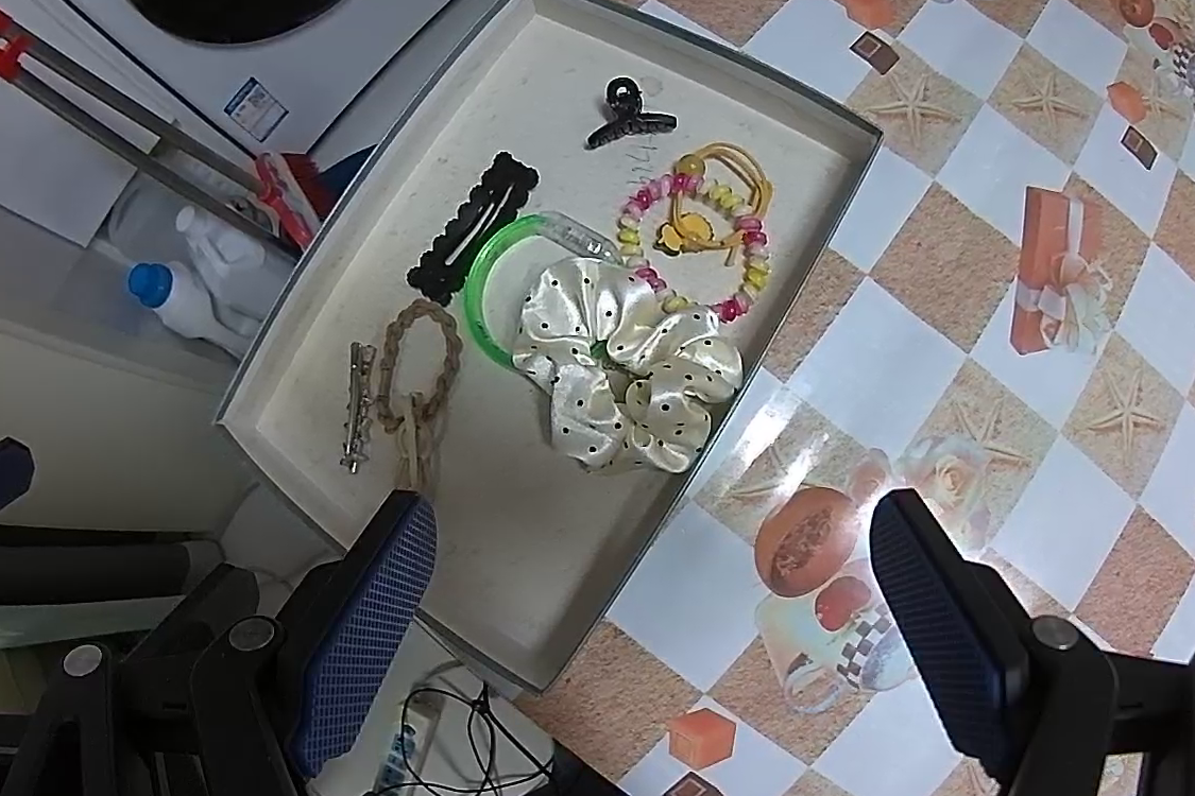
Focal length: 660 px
the cream satin scrunchie near 629,377 width estimate = 8.8 cm
camera range to the cream satin scrunchie near 629,377 = 27.3 cm
the cream satin scrunchie near 629,377 → the tray near 541,540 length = 8.8 cm
